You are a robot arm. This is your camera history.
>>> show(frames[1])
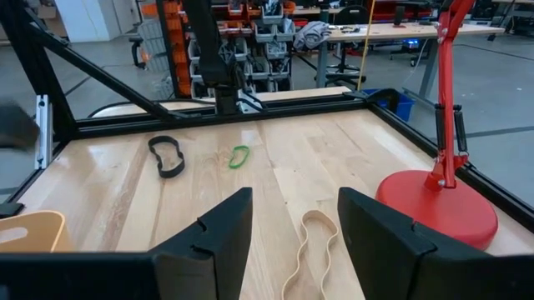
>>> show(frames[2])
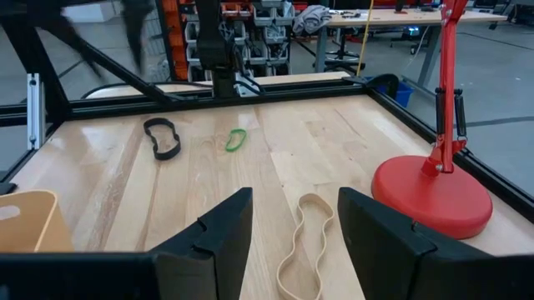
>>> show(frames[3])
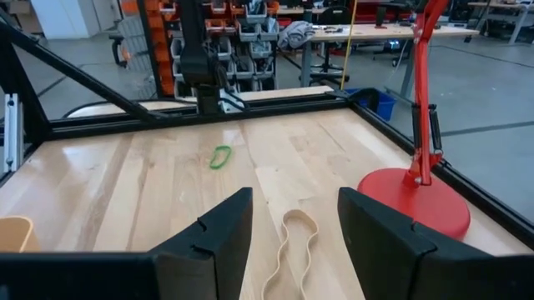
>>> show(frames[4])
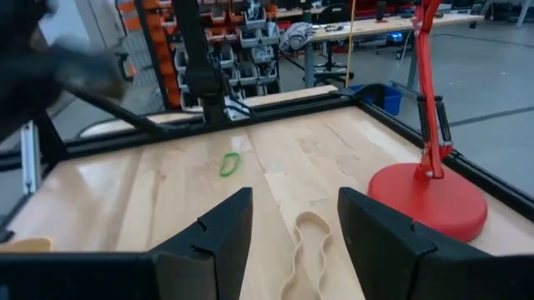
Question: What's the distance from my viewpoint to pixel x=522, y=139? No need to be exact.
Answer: ~6 feet

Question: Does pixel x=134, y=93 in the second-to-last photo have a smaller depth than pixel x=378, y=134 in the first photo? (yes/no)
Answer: no

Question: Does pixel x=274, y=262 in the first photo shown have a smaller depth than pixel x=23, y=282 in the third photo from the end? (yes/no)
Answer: no

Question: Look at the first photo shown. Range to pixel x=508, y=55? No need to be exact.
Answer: ~15 feet

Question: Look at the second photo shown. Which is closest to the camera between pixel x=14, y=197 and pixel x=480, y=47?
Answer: pixel x=14, y=197

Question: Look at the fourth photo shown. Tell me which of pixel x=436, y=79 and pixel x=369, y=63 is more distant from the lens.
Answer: pixel x=369, y=63

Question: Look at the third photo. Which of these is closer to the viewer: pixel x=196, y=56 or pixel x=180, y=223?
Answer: pixel x=180, y=223

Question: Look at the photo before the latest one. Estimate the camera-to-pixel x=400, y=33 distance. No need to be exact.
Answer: ~8 feet

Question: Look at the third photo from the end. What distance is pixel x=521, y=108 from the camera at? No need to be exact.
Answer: ~8 feet

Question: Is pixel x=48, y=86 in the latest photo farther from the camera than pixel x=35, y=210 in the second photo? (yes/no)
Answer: no

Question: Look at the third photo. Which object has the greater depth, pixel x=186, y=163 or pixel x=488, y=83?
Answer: pixel x=488, y=83

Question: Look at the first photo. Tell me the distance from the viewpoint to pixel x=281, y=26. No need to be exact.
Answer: ~7 feet

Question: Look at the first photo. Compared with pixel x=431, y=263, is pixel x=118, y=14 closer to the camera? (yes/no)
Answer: no

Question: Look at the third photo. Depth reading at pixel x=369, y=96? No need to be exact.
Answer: ~2 feet

